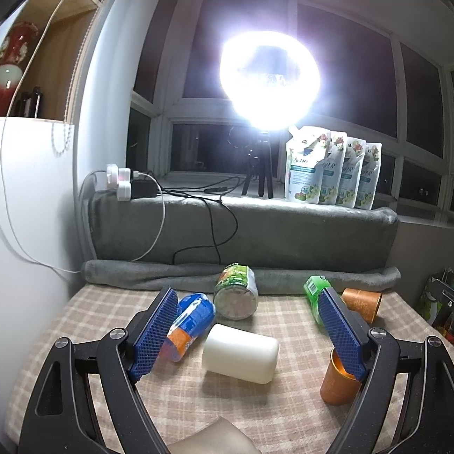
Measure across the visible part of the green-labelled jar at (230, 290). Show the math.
Real span ≈ 7.9 cm
Edges: (213, 290), (258, 292)
Apparent span = √((258 − 213)² + (292 − 290)²) = 45 px
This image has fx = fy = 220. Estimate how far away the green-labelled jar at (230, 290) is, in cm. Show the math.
Distance from the camera = focal length × real span ÷ apparent span = 220 × 7.9 ÷ 45 = 38.6 cm
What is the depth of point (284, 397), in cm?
22.7
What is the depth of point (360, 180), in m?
0.599
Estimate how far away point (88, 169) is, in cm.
44.8
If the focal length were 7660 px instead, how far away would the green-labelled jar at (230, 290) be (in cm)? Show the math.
Distance from the camera = focal length × real span ÷ apparent span = 7660 × 7.9 ÷ 45 = 1344.8 cm
